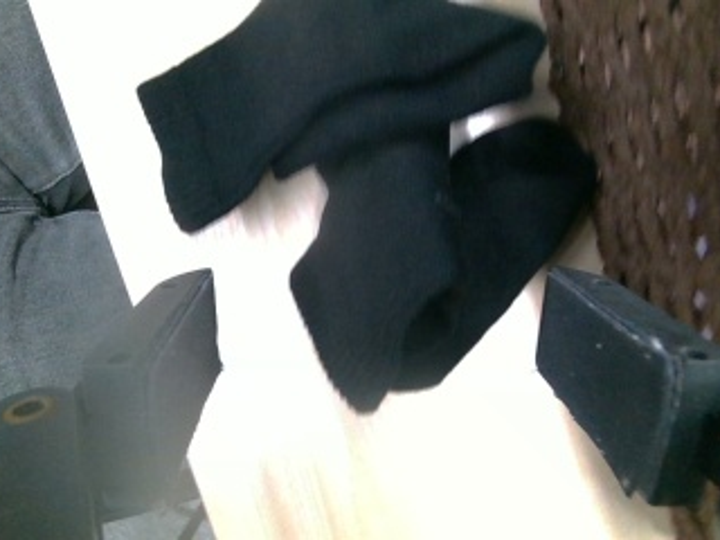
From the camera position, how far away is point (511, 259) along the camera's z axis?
0.576 feet

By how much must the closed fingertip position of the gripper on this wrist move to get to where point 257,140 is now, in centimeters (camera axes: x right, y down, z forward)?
(-3.9, -5.2, 5.9)

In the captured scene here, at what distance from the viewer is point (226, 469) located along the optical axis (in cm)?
20.9

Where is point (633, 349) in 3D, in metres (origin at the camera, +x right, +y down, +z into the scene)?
(0.040, 0.012, 0.073)

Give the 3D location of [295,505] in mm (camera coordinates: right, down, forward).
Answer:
(-28, 102, 210)

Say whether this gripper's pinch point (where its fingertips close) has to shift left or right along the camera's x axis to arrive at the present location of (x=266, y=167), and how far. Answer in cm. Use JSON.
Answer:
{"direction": "left", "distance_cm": 3.7}

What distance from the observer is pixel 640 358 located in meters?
0.072

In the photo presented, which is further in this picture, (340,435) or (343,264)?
(340,435)

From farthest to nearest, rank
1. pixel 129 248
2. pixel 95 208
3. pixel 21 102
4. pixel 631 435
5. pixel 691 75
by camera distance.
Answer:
pixel 95 208 > pixel 21 102 > pixel 129 248 > pixel 691 75 > pixel 631 435

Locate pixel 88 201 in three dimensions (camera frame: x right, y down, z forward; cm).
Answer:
(-20.9, -5.3, 36.6)

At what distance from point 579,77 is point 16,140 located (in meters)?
0.325

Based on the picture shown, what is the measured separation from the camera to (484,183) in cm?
18.1

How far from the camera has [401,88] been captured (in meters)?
0.169

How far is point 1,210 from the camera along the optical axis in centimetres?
30.3

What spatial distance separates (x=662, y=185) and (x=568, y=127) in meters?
0.052

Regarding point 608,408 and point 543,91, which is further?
point 543,91

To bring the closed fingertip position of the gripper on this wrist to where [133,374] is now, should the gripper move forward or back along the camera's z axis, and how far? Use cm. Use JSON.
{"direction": "back", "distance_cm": 4.8}

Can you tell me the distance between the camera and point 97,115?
19.4 cm

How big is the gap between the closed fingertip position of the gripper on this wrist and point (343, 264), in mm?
55

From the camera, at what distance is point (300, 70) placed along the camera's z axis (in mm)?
164

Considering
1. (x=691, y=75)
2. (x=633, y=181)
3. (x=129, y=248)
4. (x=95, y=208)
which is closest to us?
(x=691, y=75)

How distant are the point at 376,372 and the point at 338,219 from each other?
0.054 m

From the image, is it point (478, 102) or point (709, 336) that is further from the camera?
point (478, 102)

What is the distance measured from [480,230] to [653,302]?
2.36 inches

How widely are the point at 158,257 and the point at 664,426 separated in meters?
0.184

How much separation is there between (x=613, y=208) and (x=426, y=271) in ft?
0.239

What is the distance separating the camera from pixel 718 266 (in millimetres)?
131
